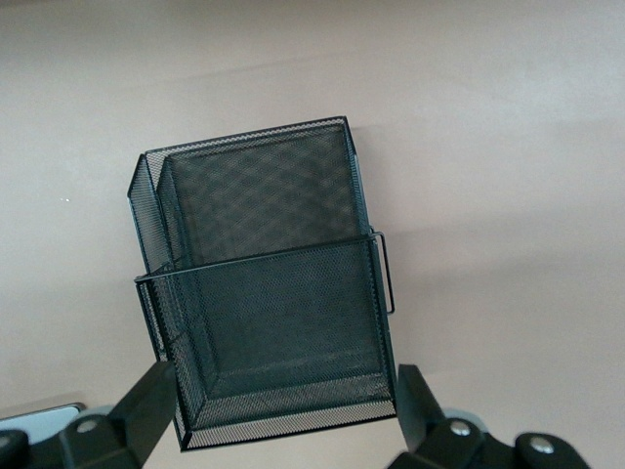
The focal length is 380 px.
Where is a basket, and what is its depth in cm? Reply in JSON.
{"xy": [261, 288], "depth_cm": 53.7}
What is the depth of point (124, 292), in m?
0.54
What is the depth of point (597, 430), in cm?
57.6
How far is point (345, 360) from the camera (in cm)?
54.8
